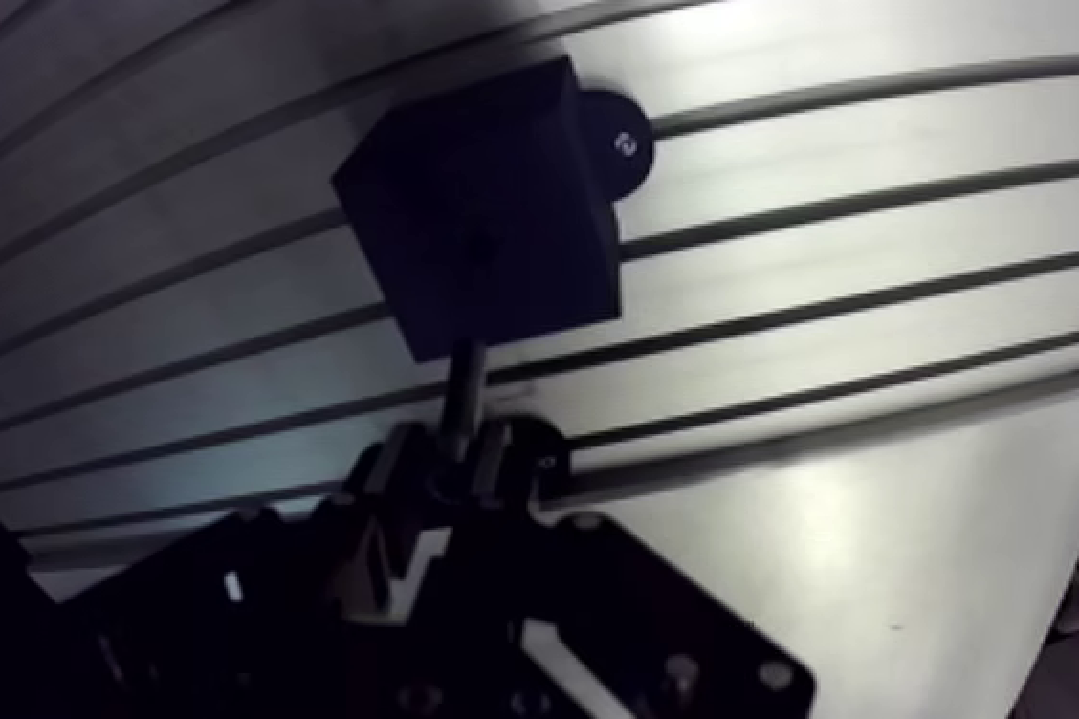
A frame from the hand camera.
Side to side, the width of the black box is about 76 mm.
